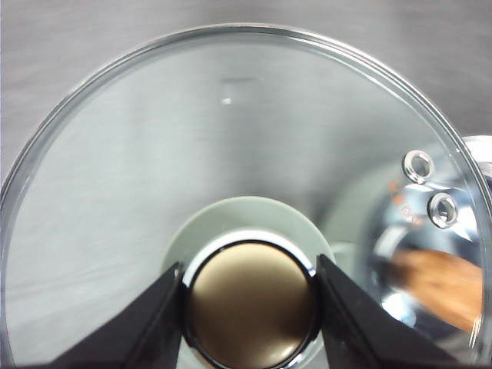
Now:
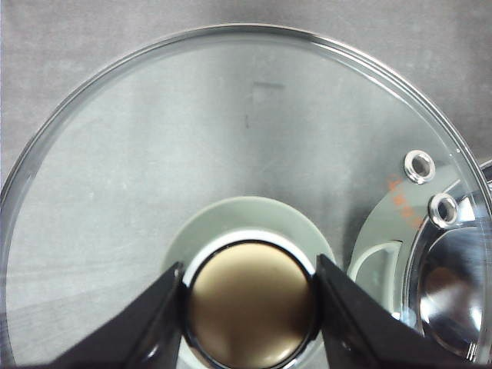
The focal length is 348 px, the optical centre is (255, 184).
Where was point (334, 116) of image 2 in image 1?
[282, 121]
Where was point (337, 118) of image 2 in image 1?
[286, 123]
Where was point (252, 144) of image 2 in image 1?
[205, 155]
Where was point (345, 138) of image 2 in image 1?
[295, 141]
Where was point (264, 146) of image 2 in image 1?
[218, 157]
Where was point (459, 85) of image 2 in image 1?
hidden
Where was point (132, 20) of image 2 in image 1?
[73, 45]
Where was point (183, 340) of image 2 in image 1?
moved
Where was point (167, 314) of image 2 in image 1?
on the gripper
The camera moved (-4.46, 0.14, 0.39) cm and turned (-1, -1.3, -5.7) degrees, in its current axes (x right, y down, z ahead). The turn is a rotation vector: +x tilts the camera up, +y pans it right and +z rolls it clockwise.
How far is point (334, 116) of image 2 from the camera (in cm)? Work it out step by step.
Match in image 1: (282, 121)
Lens distortion: small
Corrected for the turn = (282, 121) rotated by (1, 1.3, 5.7) degrees = (297, 118)
Disparity in x = 297 − 334 = -37 px
Pixels from centre = 297 − 255 = 42 px
Depth = (focal length × move right − pixels from centre × move ahead) ÷ disparity = (348 × (-4.46) − 42 × 0.39) ÷ (-37) = (-1552.08 − 16.38) ÷ (-37) = -1568.46 ÷ (-37) = 42.4 cm
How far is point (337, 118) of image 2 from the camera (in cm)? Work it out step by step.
Match in image 1: (286, 123)
Lens distortion: small
Corrected for the turn = (286, 123) rotated by (1, 1.3, 5.7) degrees = (300, 120)
Disparity in x = 300 − 337 = -37 px
Pixels from centre = 300 − 255 = 45 px
Depth = (focal length × move right − pixels from centre × move ahead) ÷ disparity = (348 × (-4.46) − 45 × 0.39) ÷ (-37) = (-1552.08 − 17.55) ÷ (-37) = -1569.63 ÷ (-37) = 42.4 cm
